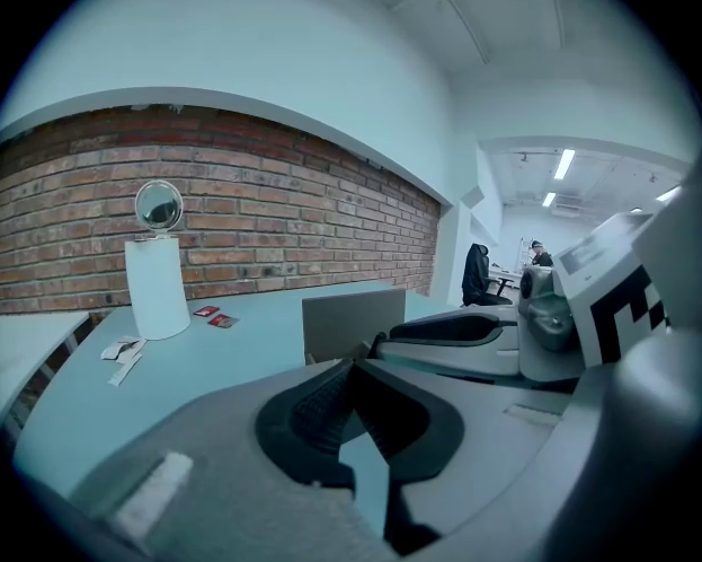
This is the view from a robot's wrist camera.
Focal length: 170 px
Measured in 3D, the distance from point (426, 334) to point (305, 224) is 0.651 m.
In the depth comparison of point (480, 224) and point (270, 159), the closer one is point (270, 159).
Taking point (426, 334) as the reference, point (305, 224) is farther away by 0.533 m.
